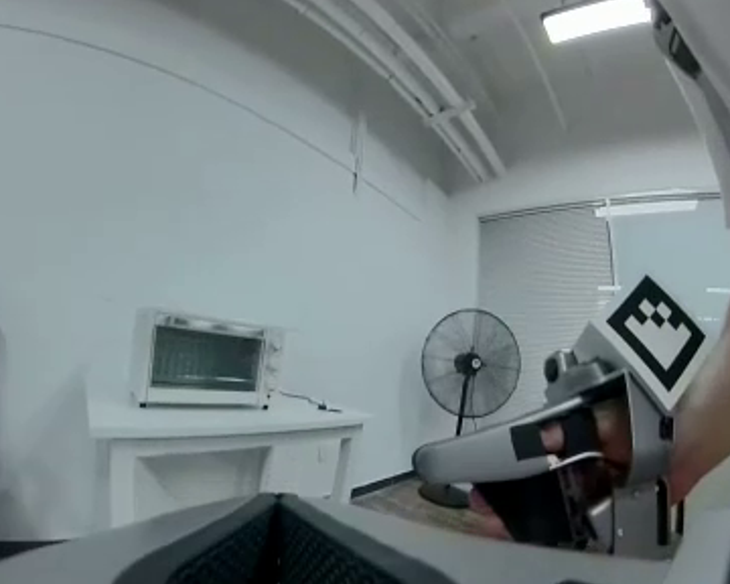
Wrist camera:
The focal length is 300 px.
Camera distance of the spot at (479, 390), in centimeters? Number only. 230
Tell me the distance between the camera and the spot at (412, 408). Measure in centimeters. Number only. 240
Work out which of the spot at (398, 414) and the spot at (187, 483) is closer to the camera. spot at (187, 483)
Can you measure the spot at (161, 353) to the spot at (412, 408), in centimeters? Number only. 214
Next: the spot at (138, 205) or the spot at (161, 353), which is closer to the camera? spot at (161, 353)
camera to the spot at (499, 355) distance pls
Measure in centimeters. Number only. 231
